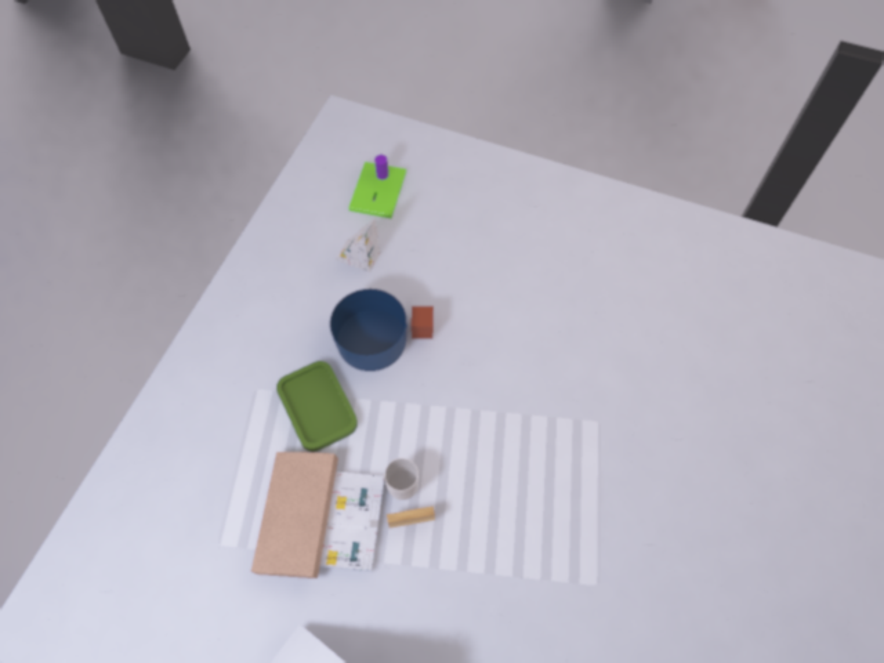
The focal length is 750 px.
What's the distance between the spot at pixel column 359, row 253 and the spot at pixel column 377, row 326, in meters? 0.128
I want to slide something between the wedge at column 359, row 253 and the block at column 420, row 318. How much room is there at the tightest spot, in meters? 0.121
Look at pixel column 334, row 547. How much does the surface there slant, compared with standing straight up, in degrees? 90
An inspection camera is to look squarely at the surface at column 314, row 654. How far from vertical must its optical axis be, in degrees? 54
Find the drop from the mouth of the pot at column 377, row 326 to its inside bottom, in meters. 0.062
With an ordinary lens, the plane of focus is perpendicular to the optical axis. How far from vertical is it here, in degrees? 62
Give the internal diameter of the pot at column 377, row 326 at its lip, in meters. 0.121
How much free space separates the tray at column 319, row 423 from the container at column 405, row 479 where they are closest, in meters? 0.091
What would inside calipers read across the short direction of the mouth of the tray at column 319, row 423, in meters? 0.077
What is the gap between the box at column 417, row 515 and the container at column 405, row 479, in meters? 0.024
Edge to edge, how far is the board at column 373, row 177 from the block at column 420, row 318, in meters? 0.212
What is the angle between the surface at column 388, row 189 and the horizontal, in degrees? 0
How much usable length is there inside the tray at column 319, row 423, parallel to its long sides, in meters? 0.119
